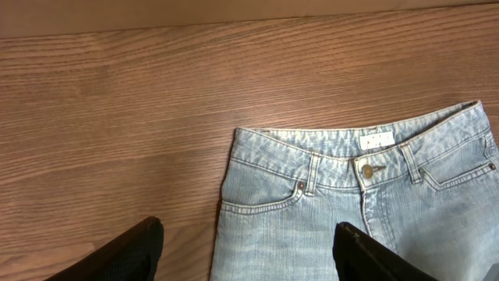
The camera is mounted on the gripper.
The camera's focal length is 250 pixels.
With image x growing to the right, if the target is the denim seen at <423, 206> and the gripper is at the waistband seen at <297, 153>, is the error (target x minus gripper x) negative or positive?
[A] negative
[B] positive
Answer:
B
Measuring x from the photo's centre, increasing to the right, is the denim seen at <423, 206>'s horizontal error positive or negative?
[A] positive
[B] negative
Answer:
A
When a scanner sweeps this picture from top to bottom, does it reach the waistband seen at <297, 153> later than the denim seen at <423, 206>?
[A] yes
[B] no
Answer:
B
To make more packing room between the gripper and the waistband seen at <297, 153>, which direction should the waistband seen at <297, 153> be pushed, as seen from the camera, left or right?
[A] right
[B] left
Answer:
A
